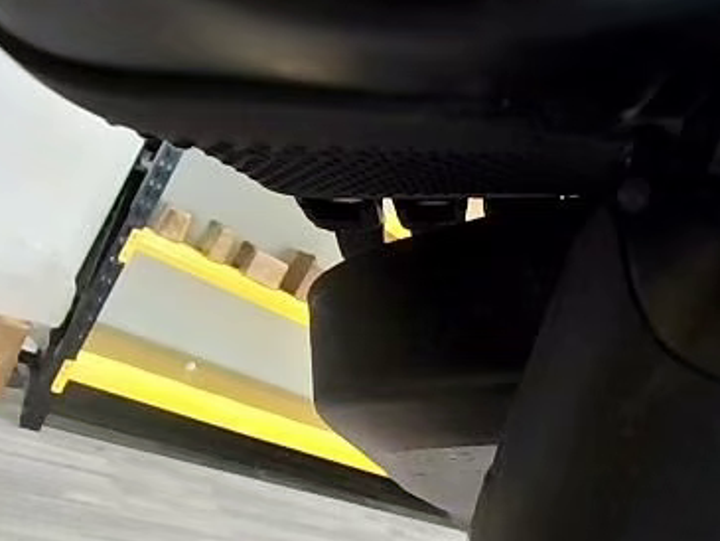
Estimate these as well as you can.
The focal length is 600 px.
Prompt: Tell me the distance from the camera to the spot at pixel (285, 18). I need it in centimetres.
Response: The camera is 5.8 centimetres from the spot at pixel (285, 18).

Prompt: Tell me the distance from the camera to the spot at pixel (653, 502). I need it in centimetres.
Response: The camera is 6.9 centimetres from the spot at pixel (653, 502).

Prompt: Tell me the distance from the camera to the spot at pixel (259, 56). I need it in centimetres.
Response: The camera is 6.2 centimetres from the spot at pixel (259, 56).

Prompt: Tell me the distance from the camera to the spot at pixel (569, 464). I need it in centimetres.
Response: The camera is 7.4 centimetres from the spot at pixel (569, 464).

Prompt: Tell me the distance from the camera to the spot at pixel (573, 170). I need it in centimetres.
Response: The camera is 7.2 centimetres from the spot at pixel (573, 170).

